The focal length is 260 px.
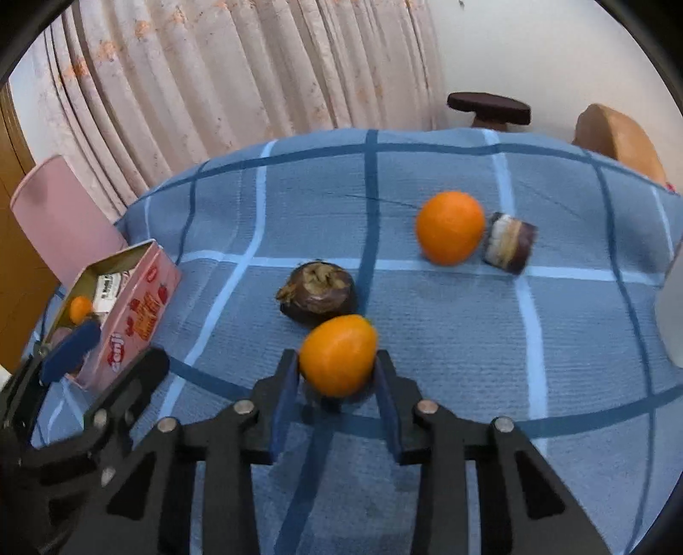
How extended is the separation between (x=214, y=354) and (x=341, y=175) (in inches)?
6.64

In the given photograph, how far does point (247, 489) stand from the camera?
0.164 ft

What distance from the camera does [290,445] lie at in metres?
0.114

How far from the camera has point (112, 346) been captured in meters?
0.146

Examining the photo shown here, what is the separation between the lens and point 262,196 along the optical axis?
0.231 meters

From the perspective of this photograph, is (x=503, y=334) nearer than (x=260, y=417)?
No

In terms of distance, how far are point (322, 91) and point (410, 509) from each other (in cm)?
143.2

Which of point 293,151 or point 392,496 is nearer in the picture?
point 392,496

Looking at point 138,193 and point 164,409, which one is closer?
point 164,409

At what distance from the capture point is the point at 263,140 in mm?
1012

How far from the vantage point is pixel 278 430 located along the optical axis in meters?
0.074

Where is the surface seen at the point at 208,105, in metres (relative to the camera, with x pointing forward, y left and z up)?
(0.763, 0.499, 0.750)

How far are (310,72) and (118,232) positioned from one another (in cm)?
111.2

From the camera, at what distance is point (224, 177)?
9.70 inches

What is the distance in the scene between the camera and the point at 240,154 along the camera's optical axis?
24.7 centimetres

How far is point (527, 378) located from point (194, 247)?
0.981 feet

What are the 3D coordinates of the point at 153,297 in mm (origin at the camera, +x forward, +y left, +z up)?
(194, 160, -4)

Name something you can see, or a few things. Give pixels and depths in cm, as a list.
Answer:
- blue checked bedcover (448,324): 13.7 cm
- small round orange citrus fruit (339,355): 10.9 cm
- larger orange (448,226): 13.8 cm
- dark wrinkled brown fruit (318,292): 14.2 cm
